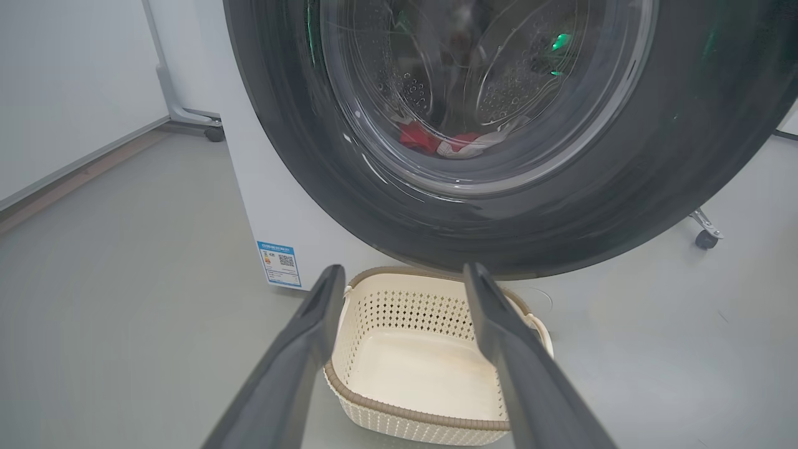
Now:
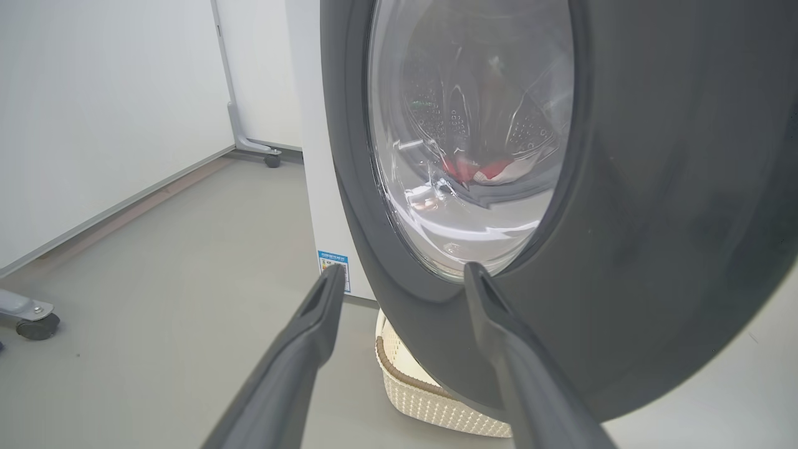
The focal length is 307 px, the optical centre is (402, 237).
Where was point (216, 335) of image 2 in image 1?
[138, 340]
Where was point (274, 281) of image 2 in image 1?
[208, 277]
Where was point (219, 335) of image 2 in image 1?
[142, 340]
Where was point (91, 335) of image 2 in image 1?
out of view
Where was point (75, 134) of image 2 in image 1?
out of view
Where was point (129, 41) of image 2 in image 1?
out of view
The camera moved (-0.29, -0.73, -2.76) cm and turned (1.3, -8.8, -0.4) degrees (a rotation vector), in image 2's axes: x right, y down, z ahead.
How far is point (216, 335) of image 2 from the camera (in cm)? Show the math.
In image 1: (138, 340)
Lens distortion: too large to triangulate
Depth ~ 51.4 cm
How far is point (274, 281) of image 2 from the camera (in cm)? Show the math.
In image 1: (208, 277)
Lens distortion: small
Without the rotation = (208, 277) rotated by (-1.3, 8.8, 0.4) degrees = (268, 280)
Shift in x = 268 - 274 = -6 px, too small to triangulate
Depth ~ 60.9 cm
